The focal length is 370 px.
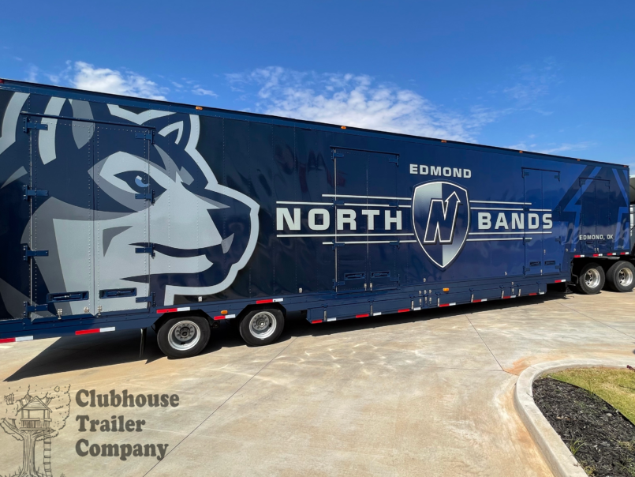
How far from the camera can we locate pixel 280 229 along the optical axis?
7234mm

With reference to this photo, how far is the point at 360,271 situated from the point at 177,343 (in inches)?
150

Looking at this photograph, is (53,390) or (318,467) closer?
(318,467)

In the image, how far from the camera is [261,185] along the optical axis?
7.09 m

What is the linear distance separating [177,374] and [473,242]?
7.12 meters

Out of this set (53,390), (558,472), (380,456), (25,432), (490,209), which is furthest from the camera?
(490,209)

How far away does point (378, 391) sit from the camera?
204 inches

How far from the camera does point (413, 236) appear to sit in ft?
27.5

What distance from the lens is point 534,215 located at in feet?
32.4

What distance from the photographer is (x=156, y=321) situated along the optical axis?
6748mm

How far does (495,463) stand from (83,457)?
13.6ft

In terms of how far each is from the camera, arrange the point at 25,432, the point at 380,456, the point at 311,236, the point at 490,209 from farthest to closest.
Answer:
1. the point at 490,209
2. the point at 311,236
3. the point at 25,432
4. the point at 380,456

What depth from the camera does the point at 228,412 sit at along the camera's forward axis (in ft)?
15.8

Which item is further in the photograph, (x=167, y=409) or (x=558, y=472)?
(x=167, y=409)

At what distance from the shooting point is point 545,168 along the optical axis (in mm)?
10019

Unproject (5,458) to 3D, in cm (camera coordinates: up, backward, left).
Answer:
(-226, -412, 319)

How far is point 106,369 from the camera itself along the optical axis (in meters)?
6.64

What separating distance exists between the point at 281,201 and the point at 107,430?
14.3 ft

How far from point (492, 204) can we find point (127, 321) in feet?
28.0

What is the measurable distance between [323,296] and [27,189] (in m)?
5.20

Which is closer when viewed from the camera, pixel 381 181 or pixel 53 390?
pixel 53 390

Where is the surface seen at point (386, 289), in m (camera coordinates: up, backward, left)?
(-1.14, -8.19, -1.59)

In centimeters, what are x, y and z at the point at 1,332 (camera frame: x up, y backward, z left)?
(-137, -588, 465)
